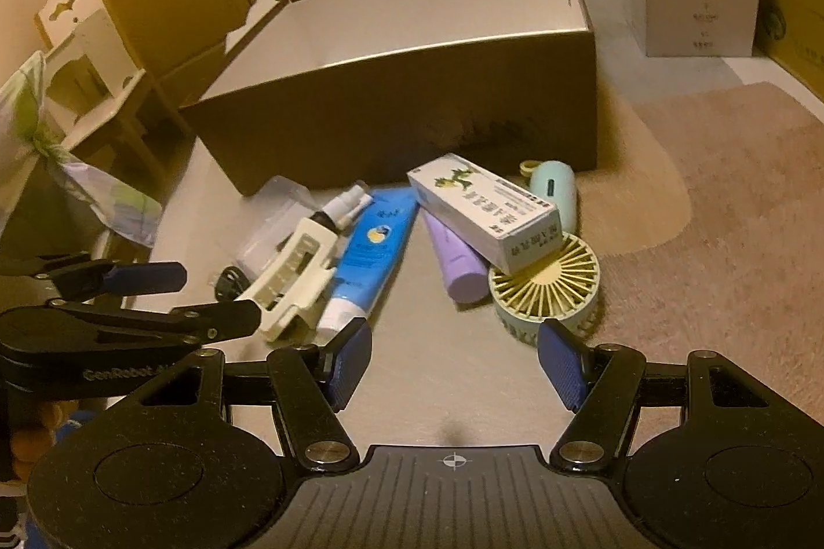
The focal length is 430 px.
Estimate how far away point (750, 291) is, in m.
0.227
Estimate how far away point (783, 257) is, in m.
0.233
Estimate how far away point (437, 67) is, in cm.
26.7
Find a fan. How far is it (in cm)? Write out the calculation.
Position in the image: (559, 286)
Edges: (500, 317), (599, 270)
Apparent span = √((599 - 500)² + (317 - 270)²) = 110 px
Physical span ≈ 6.1 cm
Distance = focal length × physical span / apparent span = 430 × 6.1 / 110 = 23.8 cm
